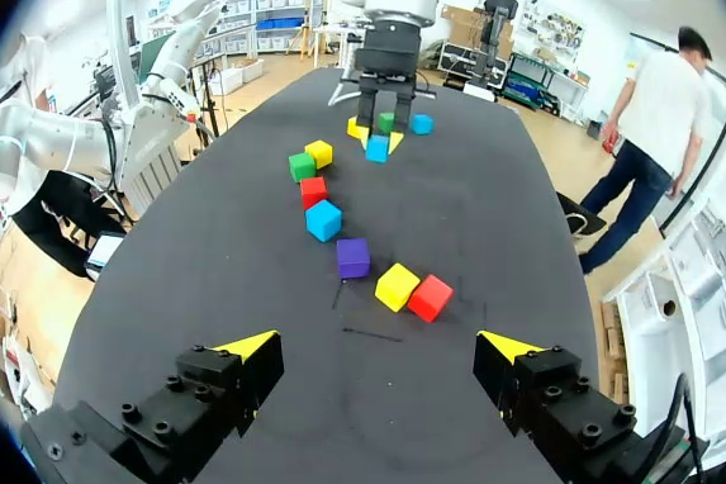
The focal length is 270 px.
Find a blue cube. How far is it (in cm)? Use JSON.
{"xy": [324, 216], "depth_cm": 29.1}
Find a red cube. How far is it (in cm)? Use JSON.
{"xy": [432, 295], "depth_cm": 24.6}
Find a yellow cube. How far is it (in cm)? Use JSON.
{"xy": [398, 283], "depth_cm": 25.0}
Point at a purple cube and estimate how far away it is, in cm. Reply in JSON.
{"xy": [352, 250], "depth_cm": 26.7}
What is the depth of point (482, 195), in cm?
40.3
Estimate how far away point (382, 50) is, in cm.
26.4
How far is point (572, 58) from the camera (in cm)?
275.6
